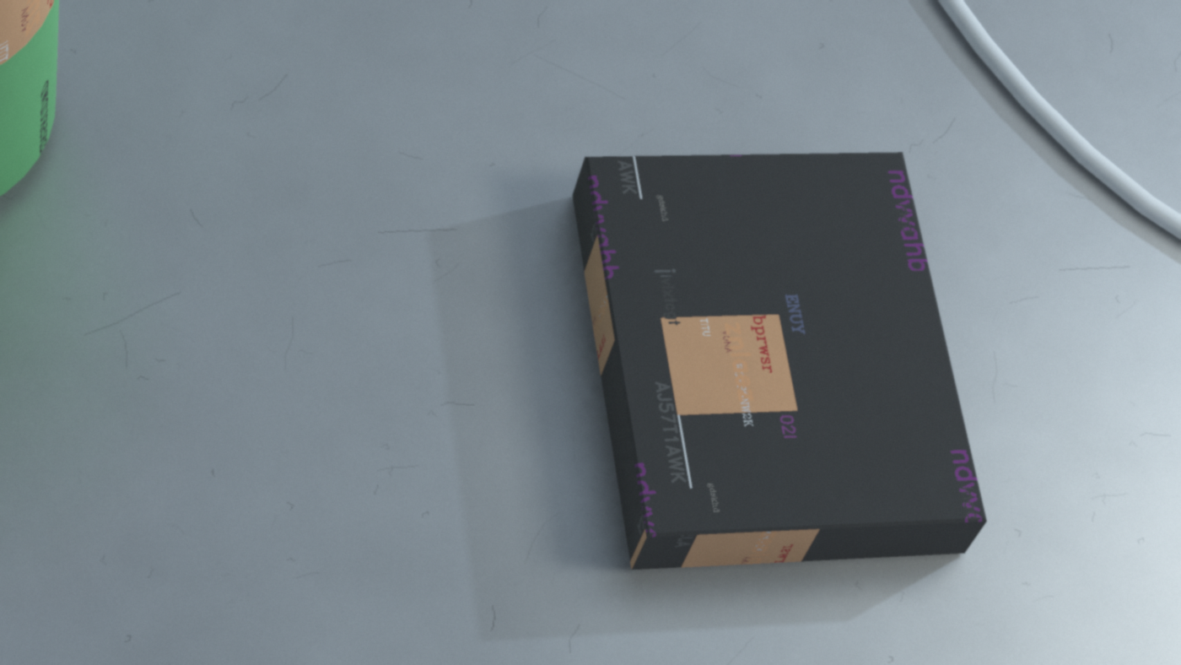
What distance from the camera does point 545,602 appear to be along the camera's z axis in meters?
0.733

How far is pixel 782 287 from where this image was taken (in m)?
0.771

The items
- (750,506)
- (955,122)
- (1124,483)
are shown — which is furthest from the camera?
(955,122)

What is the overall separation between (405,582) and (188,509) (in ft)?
0.198

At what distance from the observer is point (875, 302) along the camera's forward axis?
2.540 feet

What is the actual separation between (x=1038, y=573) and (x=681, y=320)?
0.122 meters

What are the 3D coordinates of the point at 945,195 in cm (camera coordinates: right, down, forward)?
(10.6, -4.1, 82.5)

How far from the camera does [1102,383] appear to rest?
0.801m

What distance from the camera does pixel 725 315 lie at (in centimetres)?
76.3

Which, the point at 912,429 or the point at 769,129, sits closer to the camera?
the point at 912,429

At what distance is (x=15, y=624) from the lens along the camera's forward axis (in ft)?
2.305

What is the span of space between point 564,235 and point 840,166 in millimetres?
82

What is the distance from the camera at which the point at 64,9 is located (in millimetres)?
800

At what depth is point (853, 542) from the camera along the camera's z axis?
746 millimetres

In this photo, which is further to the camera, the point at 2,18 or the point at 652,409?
the point at 652,409

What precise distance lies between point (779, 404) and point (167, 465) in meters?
0.166

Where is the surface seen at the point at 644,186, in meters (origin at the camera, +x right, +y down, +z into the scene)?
(0.015, -0.041, 0.779)
